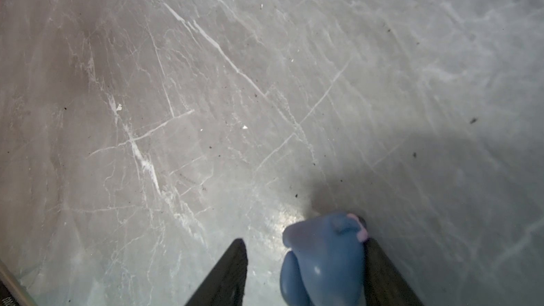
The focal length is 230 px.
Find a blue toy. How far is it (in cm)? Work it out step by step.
Location: (321, 280)
Endpoints: (281, 268), (364, 273)
Size in the image = sqrt((364 - 281)**2 + (273 - 268)**2) = 83 px
Actual size ~ 3.2 cm
Distance = focal length * actual size / size in the image = 230 * 3.2 / 83 = 8.9 cm
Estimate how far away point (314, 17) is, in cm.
12.7
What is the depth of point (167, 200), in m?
0.17
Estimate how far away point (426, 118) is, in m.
0.10
